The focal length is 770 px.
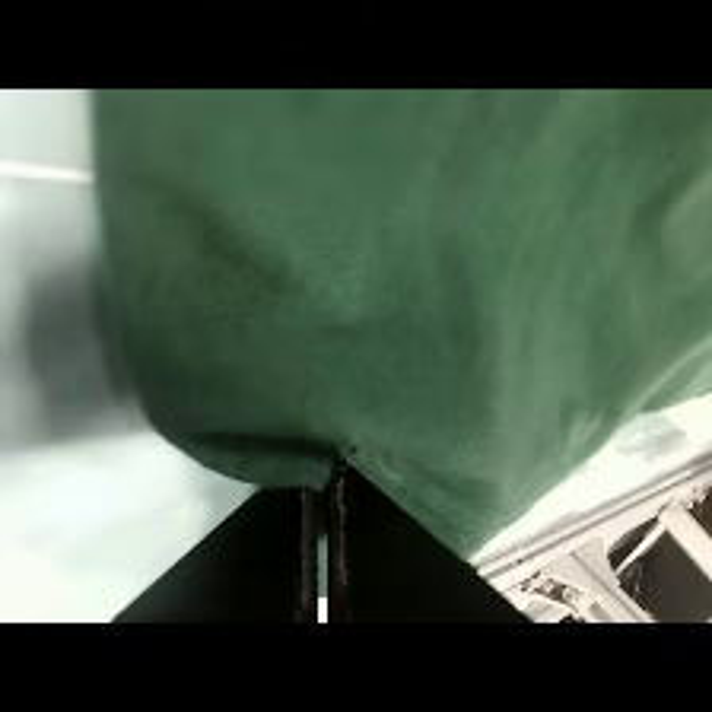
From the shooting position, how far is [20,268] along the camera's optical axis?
0.113 meters

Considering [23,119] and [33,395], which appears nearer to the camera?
[23,119]

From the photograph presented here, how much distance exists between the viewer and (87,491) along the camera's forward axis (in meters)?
0.158

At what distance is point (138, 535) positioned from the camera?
181 mm

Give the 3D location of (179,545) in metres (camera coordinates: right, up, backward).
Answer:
(-0.039, -0.045, -0.195)

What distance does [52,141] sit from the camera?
10.3 centimetres

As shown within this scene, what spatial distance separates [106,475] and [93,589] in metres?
0.044

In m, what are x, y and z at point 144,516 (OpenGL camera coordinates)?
(-0.043, -0.034, -0.176)

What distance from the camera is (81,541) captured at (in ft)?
0.552

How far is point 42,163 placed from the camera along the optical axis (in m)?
0.104

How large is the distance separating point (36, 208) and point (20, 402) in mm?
38

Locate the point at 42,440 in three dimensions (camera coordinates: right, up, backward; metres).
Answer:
(-0.053, -0.013, -0.140)

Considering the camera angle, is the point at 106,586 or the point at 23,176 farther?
the point at 106,586

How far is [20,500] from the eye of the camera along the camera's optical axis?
147 millimetres

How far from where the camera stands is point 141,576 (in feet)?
0.637

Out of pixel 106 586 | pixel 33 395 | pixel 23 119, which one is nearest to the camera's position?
pixel 23 119

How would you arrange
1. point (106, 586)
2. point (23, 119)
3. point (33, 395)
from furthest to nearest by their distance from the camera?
point (106, 586)
point (33, 395)
point (23, 119)

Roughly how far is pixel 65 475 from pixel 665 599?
0.573 meters

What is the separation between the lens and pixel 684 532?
21.86 inches

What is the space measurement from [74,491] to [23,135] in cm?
7.9
